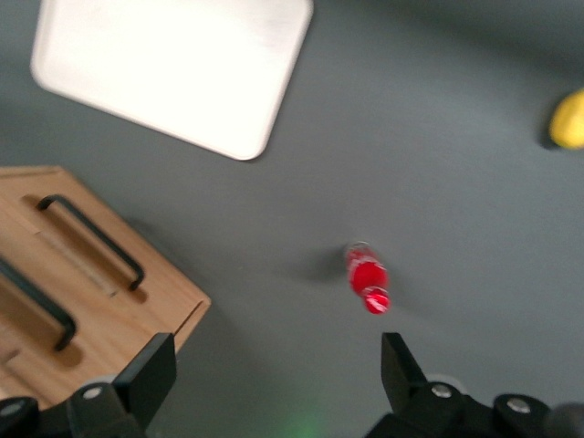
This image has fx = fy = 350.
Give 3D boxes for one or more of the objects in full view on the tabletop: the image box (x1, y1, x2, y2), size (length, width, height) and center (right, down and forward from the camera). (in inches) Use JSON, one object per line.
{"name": "red bottle", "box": [346, 242, 391, 314], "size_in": [1.8, 1.6, 7.3], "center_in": [4.1, 2.9, 19.8]}

